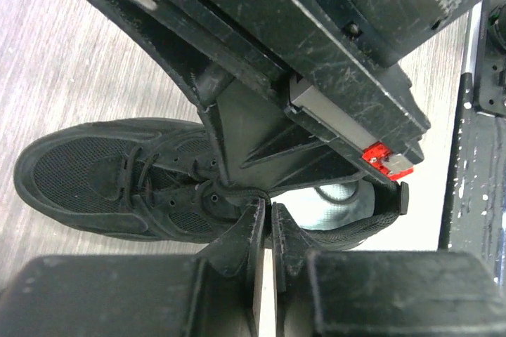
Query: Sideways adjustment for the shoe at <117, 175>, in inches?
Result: 4.0 left
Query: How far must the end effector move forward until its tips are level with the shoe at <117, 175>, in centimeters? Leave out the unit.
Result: 4.6
